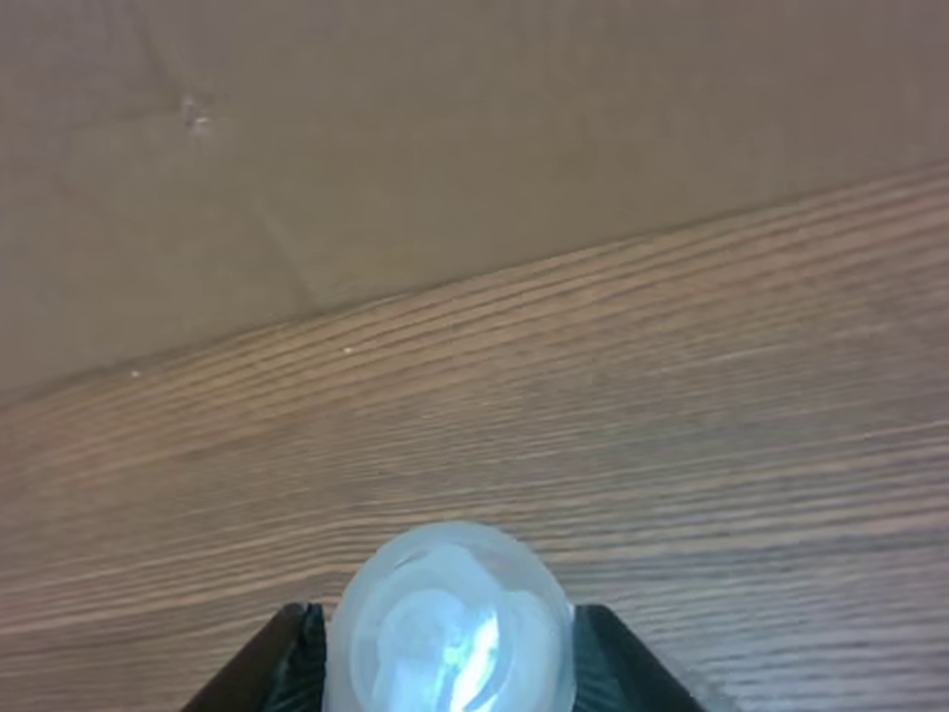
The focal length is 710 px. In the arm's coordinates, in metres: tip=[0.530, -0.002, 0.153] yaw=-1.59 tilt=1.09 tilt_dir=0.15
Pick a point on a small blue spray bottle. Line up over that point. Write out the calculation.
Small blue spray bottle: pixel (447, 652)
Spot straight below the gripper: (444, 654)
Gap right in the picture ≈ 0.000 m
Gap up in the picture ≈ 0.000 m
Picture right, in the arm's axes = (cos(yaw), sin(yaw)) = (cos(-1.59), sin(-1.59)) = (-0.019, -1.000)
Picture up, in the arm's axes = (-sin(yaw), cos(yaw)) = (1.000, -0.019)
Move = gap right × picture right + gap up × picture up = 0.000 × (-0.019, -1.000) + 0.000 × (1.000, -0.019) = (0.000, 0.000) m
New position = tip + move = (0.530, -0.002) + (0.000, 0.000) = (0.530, -0.002) m
Distance to move = √(0.000² + 0.000²) = 0.000 m
Lined up to begin with (within 0.02 m)? 0.000 < 0.02, so yes
